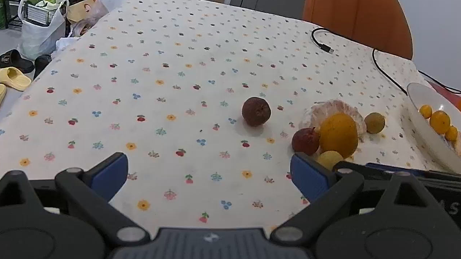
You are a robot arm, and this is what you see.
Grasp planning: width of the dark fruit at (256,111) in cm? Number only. 2.5
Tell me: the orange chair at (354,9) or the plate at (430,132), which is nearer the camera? plate
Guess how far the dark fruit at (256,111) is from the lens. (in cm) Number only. 23.0
